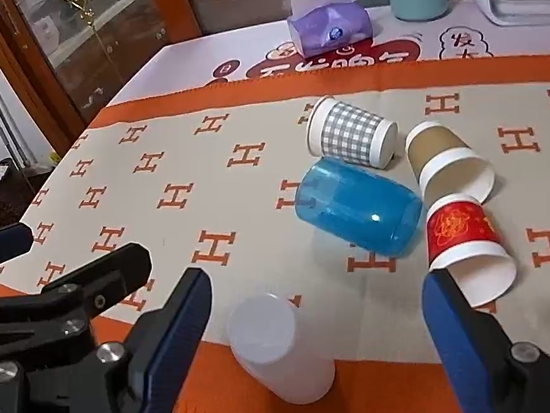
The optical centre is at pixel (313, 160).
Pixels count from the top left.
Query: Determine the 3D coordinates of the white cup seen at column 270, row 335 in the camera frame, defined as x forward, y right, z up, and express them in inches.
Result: (9.0, -1.1, -4.1)
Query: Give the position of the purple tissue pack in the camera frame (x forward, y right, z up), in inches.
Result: (25.5, 0.8, 9.9)
